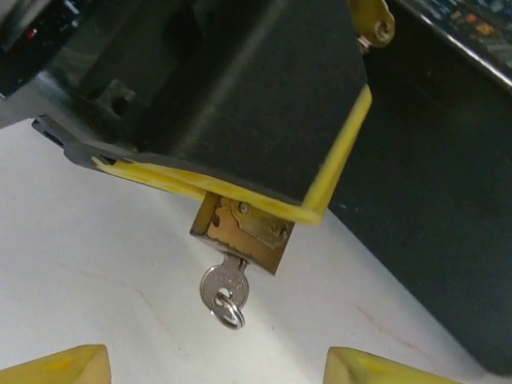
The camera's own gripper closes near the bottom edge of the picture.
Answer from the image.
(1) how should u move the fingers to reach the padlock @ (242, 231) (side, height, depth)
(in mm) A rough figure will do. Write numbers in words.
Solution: Six millimetres to the right, twenty-two millimetres up, twenty-five millimetres forward.
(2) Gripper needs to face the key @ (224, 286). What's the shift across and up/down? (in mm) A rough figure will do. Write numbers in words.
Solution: Two millimetres to the right, three millimetres up.
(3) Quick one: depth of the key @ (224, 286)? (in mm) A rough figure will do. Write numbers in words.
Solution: One hundred sixteen millimetres.
